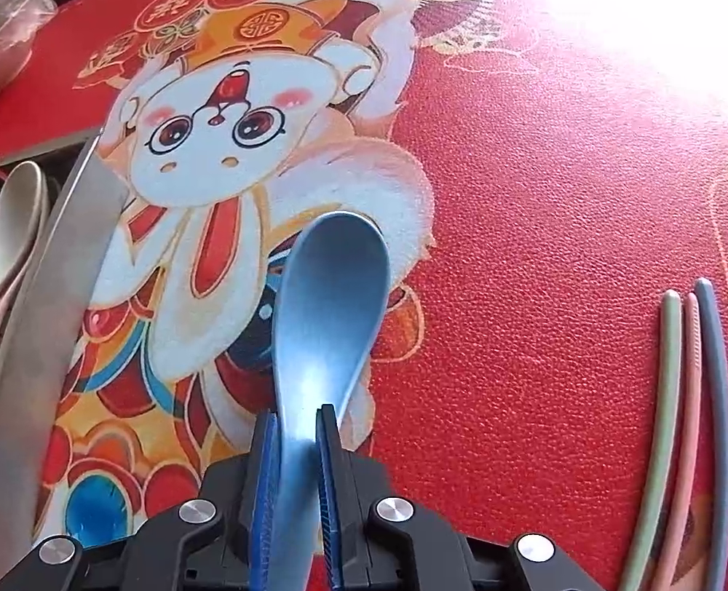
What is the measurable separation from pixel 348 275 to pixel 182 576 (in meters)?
0.107

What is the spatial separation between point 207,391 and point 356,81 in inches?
6.40

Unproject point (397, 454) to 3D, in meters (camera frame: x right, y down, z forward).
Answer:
(0.011, 0.049, 0.133)

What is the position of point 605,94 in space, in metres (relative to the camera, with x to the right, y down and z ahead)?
(0.124, -0.100, 0.186)

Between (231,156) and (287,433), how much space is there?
13.6cm

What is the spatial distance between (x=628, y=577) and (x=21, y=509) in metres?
0.222

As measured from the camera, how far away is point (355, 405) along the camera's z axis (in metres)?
0.142

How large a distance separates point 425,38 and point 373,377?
187mm

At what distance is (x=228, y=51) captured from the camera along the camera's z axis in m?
0.243

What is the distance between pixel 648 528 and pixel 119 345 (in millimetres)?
207

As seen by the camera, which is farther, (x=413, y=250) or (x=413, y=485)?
(x=413, y=250)

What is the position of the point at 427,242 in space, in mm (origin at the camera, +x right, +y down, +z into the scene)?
(24, -19, 164)

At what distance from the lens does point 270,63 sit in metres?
0.229

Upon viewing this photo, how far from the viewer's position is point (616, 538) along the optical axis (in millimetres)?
110

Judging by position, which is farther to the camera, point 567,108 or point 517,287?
point 567,108

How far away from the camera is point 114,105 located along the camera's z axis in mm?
244

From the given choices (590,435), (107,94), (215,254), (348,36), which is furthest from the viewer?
(107,94)

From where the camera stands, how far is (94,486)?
0.139 metres

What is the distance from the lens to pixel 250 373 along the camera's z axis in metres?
0.151

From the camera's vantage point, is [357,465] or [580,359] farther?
[580,359]

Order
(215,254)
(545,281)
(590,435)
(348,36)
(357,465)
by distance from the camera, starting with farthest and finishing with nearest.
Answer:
(348,36) → (215,254) → (545,281) → (590,435) → (357,465)

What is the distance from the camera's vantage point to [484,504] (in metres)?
0.123

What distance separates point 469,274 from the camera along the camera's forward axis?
0.156 meters
